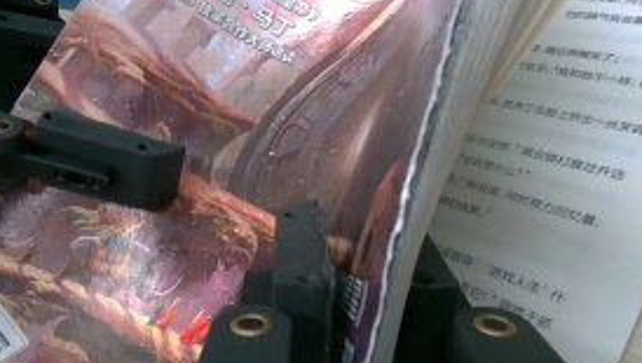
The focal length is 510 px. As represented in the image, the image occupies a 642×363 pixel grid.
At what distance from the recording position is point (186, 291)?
144mm

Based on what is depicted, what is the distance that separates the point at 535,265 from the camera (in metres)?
0.124

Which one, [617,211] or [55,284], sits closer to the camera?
[617,211]

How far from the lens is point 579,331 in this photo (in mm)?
113

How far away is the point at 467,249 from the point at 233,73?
0.090 m

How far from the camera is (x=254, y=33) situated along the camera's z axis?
16.7 centimetres

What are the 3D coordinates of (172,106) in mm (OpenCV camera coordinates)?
(-48, -24, 165)

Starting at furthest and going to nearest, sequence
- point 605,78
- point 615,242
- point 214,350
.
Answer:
point 605,78, point 615,242, point 214,350

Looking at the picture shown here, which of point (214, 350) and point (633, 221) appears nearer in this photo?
point (214, 350)

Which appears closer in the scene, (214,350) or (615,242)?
(214,350)

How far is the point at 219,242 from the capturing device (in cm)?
14.8

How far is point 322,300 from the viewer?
0.239ft

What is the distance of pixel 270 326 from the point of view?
0.218ft

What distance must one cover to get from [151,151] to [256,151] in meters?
0.038

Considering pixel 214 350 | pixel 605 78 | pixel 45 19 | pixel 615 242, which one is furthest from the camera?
pixel 45 19

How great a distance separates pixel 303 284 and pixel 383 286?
0.039 ft

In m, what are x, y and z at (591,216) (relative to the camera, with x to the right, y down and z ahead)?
(0.065, 0.009, 0.125)

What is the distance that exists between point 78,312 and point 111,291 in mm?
12

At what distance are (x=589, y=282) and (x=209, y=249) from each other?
0.324ft

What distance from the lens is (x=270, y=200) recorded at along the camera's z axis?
0.147m

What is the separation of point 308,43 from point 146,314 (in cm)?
9.7

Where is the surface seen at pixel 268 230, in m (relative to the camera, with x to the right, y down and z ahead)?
(-0.015, 0.014, 0.144)

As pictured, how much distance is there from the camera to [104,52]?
6.58 inches
